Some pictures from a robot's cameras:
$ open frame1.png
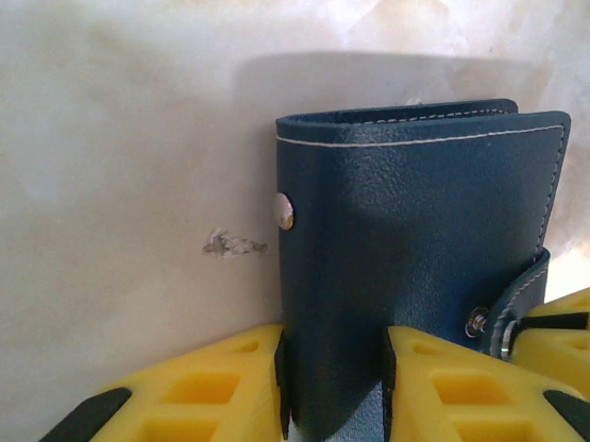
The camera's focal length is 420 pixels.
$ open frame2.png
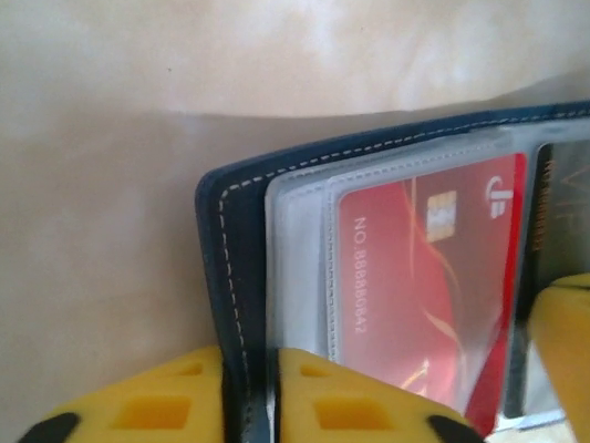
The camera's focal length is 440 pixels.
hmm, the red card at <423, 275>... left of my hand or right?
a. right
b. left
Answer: a. right
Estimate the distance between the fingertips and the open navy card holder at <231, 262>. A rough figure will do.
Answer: 3 cm.
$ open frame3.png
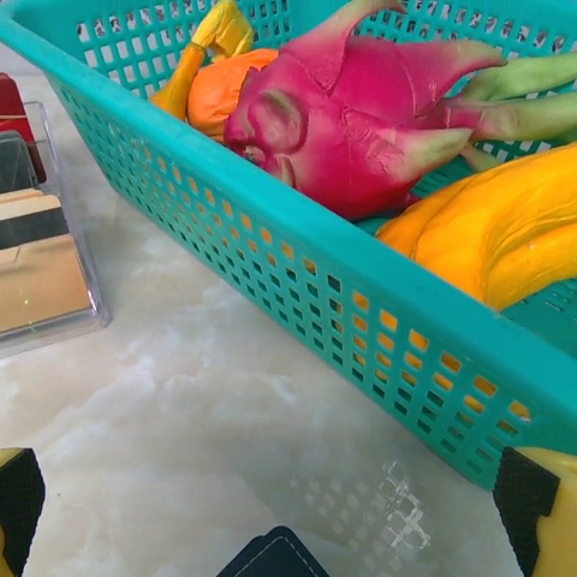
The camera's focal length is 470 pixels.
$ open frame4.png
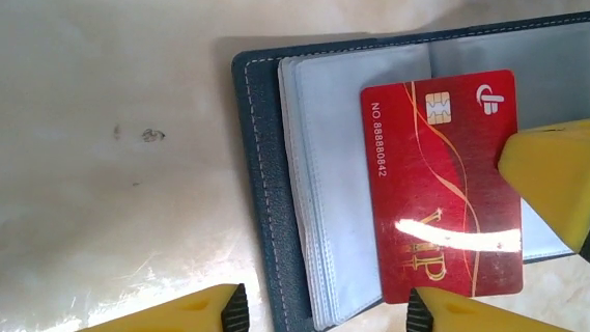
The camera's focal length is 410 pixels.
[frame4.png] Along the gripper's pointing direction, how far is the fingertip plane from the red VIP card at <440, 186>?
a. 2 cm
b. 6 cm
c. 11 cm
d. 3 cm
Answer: b. 6 cm
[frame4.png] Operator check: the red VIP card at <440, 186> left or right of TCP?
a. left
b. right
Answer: b. right
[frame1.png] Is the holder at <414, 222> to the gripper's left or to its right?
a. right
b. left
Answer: a. right
